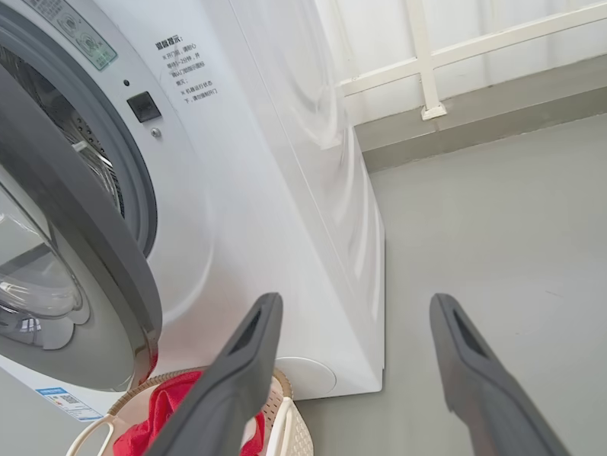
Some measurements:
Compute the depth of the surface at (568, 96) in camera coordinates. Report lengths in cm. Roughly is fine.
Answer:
90
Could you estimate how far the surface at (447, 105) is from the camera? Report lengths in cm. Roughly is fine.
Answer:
112
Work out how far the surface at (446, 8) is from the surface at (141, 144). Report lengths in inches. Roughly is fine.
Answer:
39
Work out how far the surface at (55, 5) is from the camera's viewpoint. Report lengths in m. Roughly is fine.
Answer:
0.31
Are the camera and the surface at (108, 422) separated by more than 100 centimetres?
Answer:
no
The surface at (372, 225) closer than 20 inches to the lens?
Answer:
no
